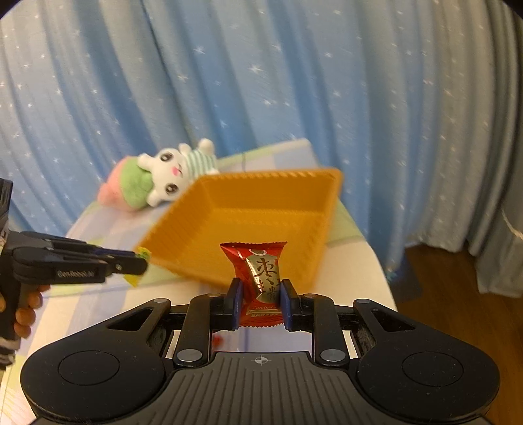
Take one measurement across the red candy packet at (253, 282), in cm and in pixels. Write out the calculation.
True span ≈ 4.9 cm
Opposite edges: (253, 244), (254, 326)
Span in pixels = √((254 − 253)² + (326 − 244)²) = 82 px
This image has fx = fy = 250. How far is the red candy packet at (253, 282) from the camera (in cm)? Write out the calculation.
Distance = focal length × true span ÷ span in pixels = 250 × 4.9 ÷ 82 = 14.9 cm
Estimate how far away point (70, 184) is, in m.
0.770
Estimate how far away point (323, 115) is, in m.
0.709
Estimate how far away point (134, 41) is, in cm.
44.0
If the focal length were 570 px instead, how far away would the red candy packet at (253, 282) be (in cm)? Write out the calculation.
Distance = focal length × true span ÷ span in pixels = 570 × 4.9 ÷ 82 = 34.1 cm
